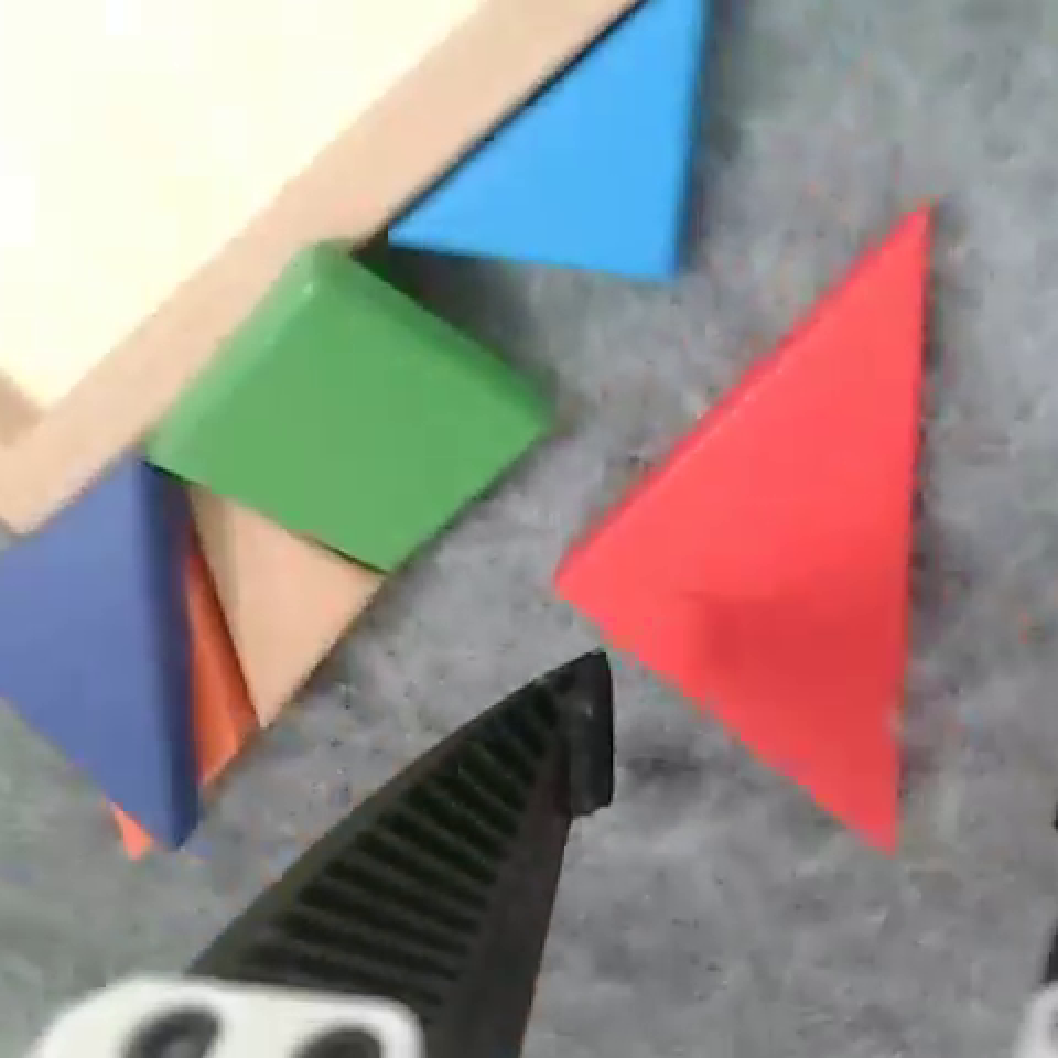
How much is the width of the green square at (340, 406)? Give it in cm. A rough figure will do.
My estimate is 4 centimeters.
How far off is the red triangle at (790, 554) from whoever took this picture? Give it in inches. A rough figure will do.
5 inches or so.
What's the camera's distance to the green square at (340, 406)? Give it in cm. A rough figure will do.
Approximately 12 centimeters.
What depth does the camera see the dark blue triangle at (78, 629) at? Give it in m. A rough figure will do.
Estimated at 0.14 meters.
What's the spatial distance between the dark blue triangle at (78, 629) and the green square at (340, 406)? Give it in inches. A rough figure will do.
Estimated: 2 inches.
